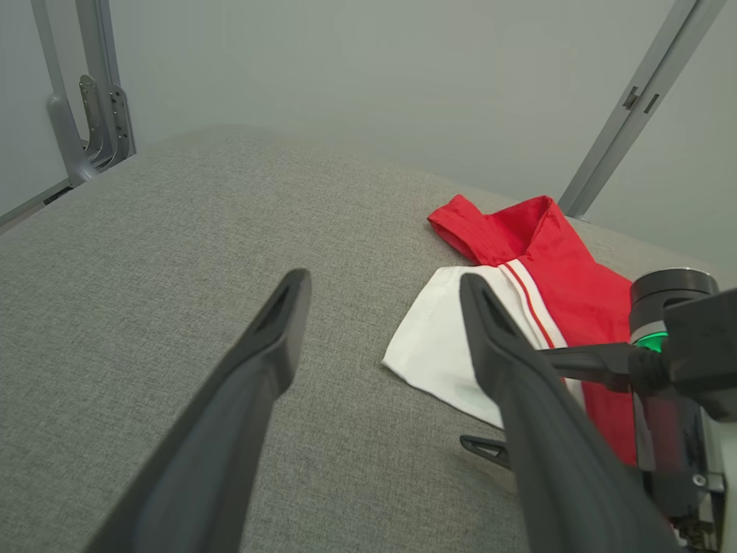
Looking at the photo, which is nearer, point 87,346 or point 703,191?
point 87,346

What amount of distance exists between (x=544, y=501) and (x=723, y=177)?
87.2 centimetres

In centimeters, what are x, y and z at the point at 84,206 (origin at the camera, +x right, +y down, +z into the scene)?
(-22.6, -5.6, 29.2)

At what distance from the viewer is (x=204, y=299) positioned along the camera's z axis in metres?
0.246

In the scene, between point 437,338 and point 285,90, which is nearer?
point 437,338

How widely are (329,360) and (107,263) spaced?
0.543 feet

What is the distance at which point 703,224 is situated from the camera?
0.706 m

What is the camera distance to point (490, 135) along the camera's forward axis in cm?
67.8

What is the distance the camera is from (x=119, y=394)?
19.5 centimetres

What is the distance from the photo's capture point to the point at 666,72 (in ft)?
1.843

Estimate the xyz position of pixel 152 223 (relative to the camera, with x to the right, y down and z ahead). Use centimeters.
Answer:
(-16.7, -4.1, 28.8)

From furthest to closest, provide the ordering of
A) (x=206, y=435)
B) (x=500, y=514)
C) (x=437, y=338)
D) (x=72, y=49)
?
1. (x=72, y=49)
2. (x=437, y=338)
3. (x=500, y=514)
4. (x=206, y=435)

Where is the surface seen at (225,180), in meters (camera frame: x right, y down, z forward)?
(-0.134, -0.090, 0.350)

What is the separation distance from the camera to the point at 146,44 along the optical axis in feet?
2.166

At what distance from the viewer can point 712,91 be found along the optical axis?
56.7 centimetres

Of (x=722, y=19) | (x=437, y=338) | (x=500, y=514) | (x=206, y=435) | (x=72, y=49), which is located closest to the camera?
(x=206, y=435)

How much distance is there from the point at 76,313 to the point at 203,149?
0.744 feet

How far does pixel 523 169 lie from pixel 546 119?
0.097m

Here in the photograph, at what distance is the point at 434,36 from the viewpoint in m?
0.589

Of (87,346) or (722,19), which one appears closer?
(87,346)

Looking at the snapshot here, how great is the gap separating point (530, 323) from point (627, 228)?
0.634 meters

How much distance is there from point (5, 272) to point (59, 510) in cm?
16.2

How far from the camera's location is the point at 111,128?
29.31 inches
